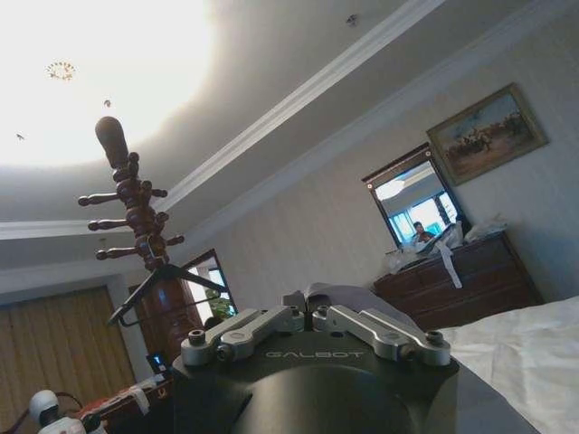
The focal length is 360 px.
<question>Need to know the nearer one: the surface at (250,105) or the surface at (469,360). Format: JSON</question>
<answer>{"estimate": "surface at (469,360)"}</answer>
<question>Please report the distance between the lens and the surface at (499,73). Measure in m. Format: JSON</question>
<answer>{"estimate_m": 3.13}</answer>
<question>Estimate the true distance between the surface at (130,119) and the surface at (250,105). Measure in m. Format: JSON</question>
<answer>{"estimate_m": 0.95}</answer>
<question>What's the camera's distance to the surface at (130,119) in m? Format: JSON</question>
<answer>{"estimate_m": 2.50}</answer>
